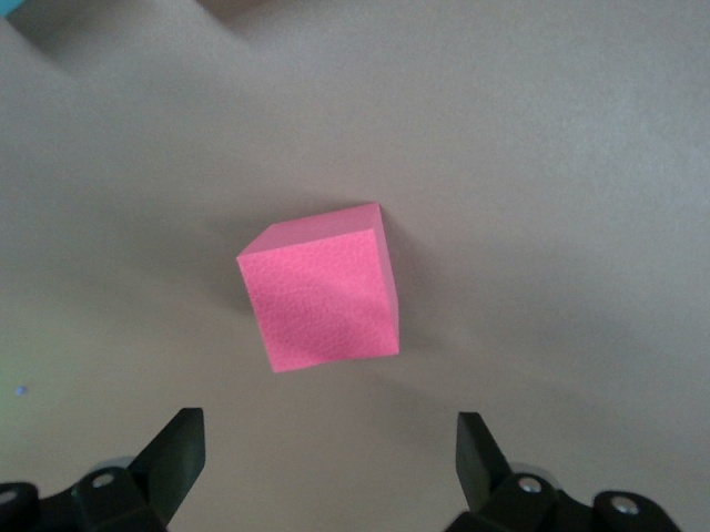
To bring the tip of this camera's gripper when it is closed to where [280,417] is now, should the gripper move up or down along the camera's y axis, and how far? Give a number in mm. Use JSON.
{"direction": "down", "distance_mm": 34}

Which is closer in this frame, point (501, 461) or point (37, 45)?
point (501, 461)

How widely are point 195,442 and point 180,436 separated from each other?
0.017m

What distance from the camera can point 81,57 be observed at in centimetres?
21.3

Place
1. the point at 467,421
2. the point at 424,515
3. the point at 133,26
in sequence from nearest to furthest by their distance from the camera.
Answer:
the point at 467,421 < the point at 133,26 < the point at 424,515

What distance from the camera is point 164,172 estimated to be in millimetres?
231

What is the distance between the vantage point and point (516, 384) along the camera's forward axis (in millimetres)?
262

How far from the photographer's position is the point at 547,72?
204 millimetres

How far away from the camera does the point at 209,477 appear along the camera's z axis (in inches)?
11.88

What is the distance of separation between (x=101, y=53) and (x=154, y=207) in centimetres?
7.9

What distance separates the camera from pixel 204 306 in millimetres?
257

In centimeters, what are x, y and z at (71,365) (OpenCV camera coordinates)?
(-18.6, 6.1, 27.7)

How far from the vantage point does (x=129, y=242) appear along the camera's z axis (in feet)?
0.805

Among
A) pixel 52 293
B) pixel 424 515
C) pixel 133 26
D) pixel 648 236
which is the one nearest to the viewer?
pixel 133 26

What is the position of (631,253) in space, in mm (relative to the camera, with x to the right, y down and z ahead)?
(148, -10, 231)

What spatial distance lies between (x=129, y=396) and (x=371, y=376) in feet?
0.529

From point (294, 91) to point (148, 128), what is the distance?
0.080m

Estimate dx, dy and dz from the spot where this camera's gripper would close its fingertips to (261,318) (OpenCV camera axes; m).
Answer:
(-0.032, -0.041, 0.023)

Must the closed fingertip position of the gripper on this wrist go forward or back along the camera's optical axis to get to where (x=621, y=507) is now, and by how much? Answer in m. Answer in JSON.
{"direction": "back", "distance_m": 0.070}

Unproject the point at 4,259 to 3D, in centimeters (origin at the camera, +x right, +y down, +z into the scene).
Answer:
(-21.1, -0.7, 25.4)

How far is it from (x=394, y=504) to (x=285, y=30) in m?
0.302

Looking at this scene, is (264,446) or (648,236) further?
(264,446)

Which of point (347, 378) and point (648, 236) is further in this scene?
point (347, 378)

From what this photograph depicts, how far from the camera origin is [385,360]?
262 mm

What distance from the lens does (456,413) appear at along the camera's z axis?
0.272 metres

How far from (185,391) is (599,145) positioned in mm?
280

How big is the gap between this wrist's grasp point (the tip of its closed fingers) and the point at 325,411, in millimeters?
117
